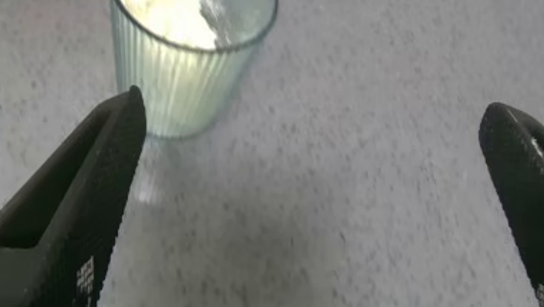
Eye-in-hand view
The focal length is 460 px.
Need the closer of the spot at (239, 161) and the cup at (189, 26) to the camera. The cup at (189, 26)
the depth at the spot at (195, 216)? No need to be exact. 29 cm
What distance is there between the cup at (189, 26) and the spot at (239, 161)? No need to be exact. 10 cm
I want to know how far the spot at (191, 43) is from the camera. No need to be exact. 26 cm
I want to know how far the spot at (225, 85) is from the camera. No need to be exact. 25 cm
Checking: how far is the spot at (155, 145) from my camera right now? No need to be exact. 30 cm
